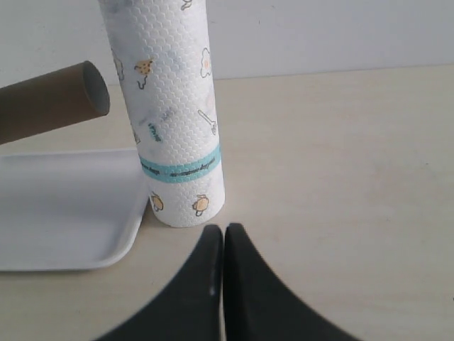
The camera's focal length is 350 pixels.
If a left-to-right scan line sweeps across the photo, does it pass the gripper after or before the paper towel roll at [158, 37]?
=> after
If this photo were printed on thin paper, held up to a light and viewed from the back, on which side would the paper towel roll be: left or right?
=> right
